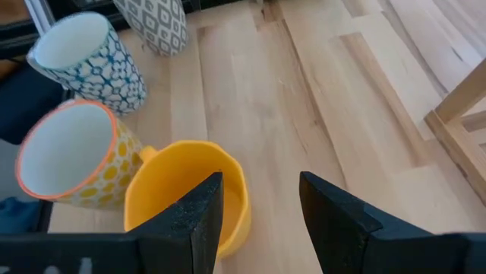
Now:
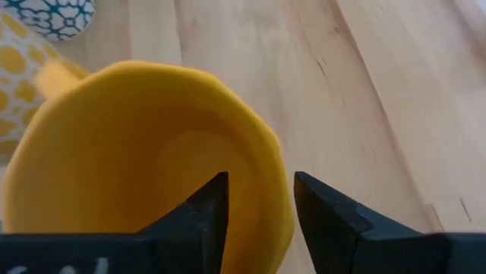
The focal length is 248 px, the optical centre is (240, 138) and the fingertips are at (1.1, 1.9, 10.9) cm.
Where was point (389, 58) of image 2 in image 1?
[351, 146]
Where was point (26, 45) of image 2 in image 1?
[127, 137]
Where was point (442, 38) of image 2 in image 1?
[385, 133]
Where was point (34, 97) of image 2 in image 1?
[127, 168]
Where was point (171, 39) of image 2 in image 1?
[201, 120]
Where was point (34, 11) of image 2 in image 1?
[112, 101]
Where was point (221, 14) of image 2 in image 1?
[236, 103]
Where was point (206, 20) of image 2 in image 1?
[226, 106]
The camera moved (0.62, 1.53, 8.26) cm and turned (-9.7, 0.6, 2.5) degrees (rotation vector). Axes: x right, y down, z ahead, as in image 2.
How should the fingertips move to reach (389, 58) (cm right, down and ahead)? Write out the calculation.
Same point in image 1: (351, 146)
Lens distortion: small
With the camera's turn undone = (351, 146) rotated by (9.7, -0.6, -2.5) degrees = (348, 99)
Shift in x = 348 − 389 = -41 px
Pixels from centre = 348 − 240 = 108 px
Depth = (focal length × move right − pixels from centre × move ahead) ÷ shift = (248 × 0.62 − 108 × 8.26) ÷ (-41) = (153.76 − 892.08) ÷ (-41) = -738.32 ÷ (-41) = 18.0 cm
Right of the camera = (x − centre x) × depth ÷ focal length = (389 − 240) × 18.0 ÷ 248 = 10.8 cm
Down from the camera = (y − centre y) × depth ÷ focal length = (58 − 138) × 18.0 ÷ 248 = -5.8 cm
From the fingertips = (right, down, depth) − fingertips = (10.8, -5.8, 18.0) − (1.1, 1.9, 10.9) = (9.7, -7.7, 7.1) cm
Would closing now pinch that exact spot? no
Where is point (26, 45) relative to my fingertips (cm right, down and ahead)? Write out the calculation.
Same point in image 1: (127, 137)
Lens distortion: small
With the camera's turn undone = (127, 137) rotated by (9.7, -0.6, -2.5) degrees = (121, 100)
Shift in x = 121 − 26 = 95 px
Pixels from centre = 121 − 240 = -119 px
Depth = (focal length × move right − pixels from centre × move ahead) ÷ shift = (248 × 0.62 − (-119) × 8.26) ÷ 95 = (153.76 − (-982.94)) ÷ 95 = 1136.7 ÷ 95 = 12.0 cm
Right of the camera = (x − centre x) × depth ÷ focal length = (26 − 240) × 12.0 ÷ 248 = -10.4 cm
Down from the camera = (y − centre y) × depth ÷ focal length = (45 − 138) × 12.0 ÷ 248 = -4.5 cm
From the fingertips = (right, down, depth) − fingertips = (-10.4, -4.5, 12.0) − (1.1, 1.9, 10.9) = (-11.5, -6.4, 1.1) cm
Would closing now pinch that exact spot? no
